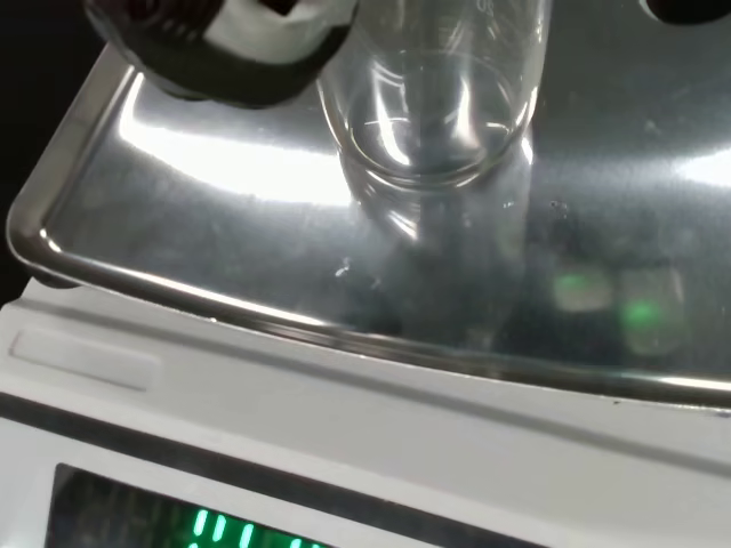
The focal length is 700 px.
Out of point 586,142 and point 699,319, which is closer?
point 699,319

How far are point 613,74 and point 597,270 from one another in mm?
52

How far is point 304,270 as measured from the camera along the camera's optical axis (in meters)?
0.161

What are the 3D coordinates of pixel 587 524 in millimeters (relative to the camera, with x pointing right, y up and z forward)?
(45, -51, 143)

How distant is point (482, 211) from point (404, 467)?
6.1 cm

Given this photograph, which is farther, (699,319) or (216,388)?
(216,388)

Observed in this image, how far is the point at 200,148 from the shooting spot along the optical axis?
17.8cm

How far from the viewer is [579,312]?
149mm

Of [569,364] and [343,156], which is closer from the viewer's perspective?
[569,364]

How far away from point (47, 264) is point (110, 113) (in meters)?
0.046

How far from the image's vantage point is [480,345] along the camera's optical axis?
0.150m

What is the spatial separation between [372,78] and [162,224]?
0.063 metres

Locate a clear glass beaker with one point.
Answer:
(434, 103)

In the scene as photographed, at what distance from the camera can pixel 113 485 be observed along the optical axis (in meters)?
0.167

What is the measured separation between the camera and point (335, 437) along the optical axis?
15.9 centimetres

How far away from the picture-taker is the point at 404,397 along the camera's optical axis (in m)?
0.160

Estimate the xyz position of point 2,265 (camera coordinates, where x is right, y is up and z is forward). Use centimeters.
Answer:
(-10.4, 0.3, 20.0)

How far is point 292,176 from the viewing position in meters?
0.172
